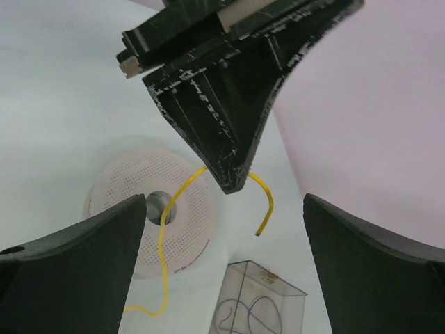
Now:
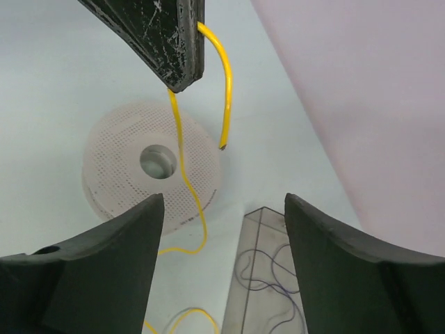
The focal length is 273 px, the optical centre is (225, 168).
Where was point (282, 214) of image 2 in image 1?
[263, 266]
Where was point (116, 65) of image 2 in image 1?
[130, 105]
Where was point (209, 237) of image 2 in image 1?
[194, 283]
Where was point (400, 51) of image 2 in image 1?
[382, 135]
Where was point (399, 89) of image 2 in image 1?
[377, 166]
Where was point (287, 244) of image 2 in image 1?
[264, 296]
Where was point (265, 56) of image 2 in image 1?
hidden
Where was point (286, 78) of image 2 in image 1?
[279, 134]
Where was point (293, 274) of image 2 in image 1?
[266, 327]
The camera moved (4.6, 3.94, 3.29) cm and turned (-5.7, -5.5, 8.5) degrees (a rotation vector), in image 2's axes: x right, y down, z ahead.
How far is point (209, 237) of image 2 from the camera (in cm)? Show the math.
Match in image 1: (194, 283)
Lens distortion: small
Corrected for the turn = (194, 283) rotated by (5.7, 5.5, -8.5) degrees = (236, 253)
Parallax in x = 236 - 209 = 27 px
Pixels from centre = 236 - 225 = 11 px
Depth = (focal length * move right - pixels from centre * move ahead) / parallax = (273 * 4.6 - 11 * 3.29) / 27 = (1255.8 - 36.19) / 27 = 1219.61 / 27 = 45.2 cm
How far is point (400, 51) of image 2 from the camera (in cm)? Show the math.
Match in image 1: (382, 135)
Lens distortion: small
Corrected for the turn = (382, 135) rotated by (5.7, 5.5, -8.5) degrees = (414, 77)
Parallax in y = 77 - 51 = 26 px
Pixels from centre = 77 - 168 = -91 px
Depth = (focal length * move down - pixels from centre * move ahead) / parallax = (273 * 3.94 - (-91) * 3.29) / 26 = (1075.62 - (-299.39)) / 26 = 1375.01 / 26 = 52.9 cm
